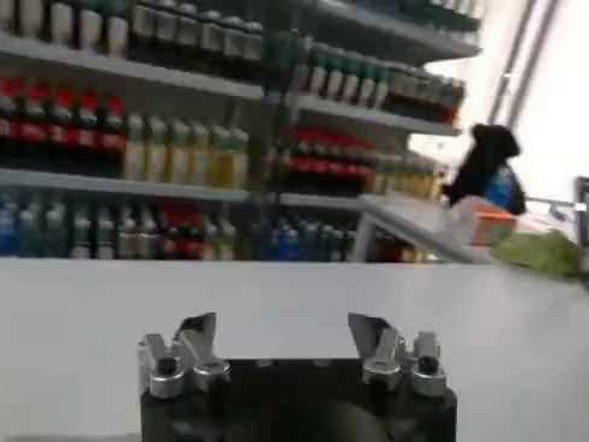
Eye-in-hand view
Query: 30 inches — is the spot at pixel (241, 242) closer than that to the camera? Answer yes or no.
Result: No
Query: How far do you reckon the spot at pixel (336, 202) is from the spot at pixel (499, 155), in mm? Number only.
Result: 637
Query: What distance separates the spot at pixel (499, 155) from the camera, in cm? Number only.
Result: 157
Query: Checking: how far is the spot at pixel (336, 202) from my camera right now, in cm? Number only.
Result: 159
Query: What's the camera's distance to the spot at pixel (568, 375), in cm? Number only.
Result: 55
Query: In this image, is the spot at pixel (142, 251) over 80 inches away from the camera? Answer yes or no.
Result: No
